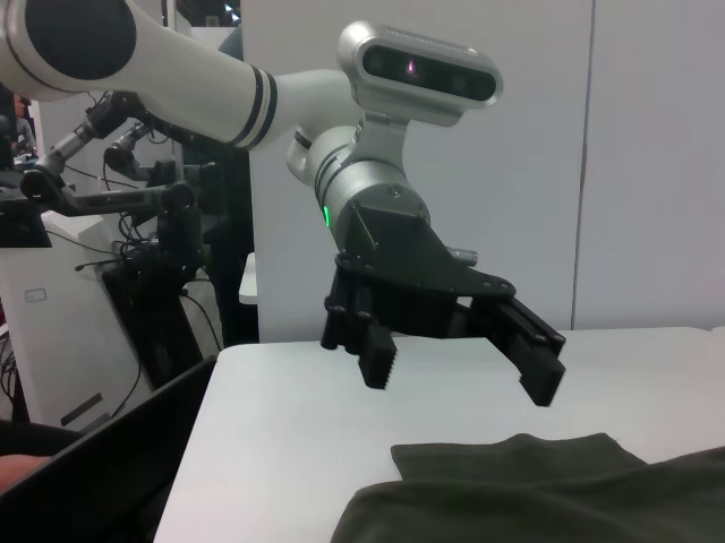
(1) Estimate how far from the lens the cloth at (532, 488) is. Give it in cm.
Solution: 48.7 centimetres
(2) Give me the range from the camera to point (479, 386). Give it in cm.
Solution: 69.5 centimetres
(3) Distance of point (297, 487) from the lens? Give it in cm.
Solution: 52.2 centimetres
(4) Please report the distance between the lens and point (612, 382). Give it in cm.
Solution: 69.8 centimetres
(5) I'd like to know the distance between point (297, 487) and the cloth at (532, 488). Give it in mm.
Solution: 173 millimetres
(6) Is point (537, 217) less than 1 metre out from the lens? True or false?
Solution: True
